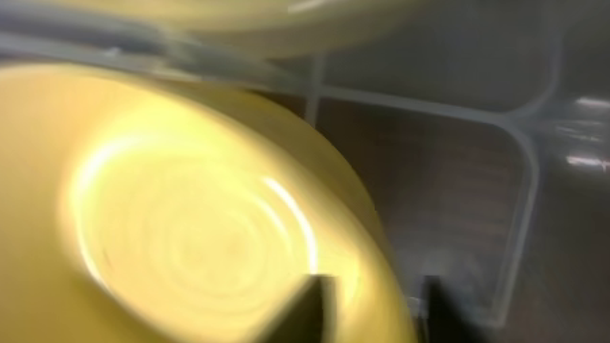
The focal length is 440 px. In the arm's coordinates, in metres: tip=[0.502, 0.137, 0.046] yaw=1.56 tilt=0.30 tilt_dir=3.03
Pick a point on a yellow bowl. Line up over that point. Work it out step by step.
Yellow bowl: pixel (141, 224)
Going straight down, the gripper lands at: (366, 239)
Gap right in the image ≈ -0.069 m
Gap up in the image ≈ 0.006 m
Image right, in the arm's axes = (cos(yaw), sin(yaw)) = (cos(1.56), sin(1.56)) = (0.011, 1.000)
Image up, in the arm's axes = (-sin(yaw), cos(yaw)) = (-1.000, 0.011)
Move = gap right * image right + gap up * image up = -0.069 * (0.011, 1.000) + 0.006 * (-1.000, 0.011) = (-0.007, -0.069) m
New position = tip + move = (0.502, 0.137) + (-0.007, -0.069) = (0.495, 0.068) m
Length of the move = sqrt((-0.007)^2 + (-0.069)^2) = 0.069 m
Lined up to begin with (within 0.02 m)? 0.069 >= 0.02, so no
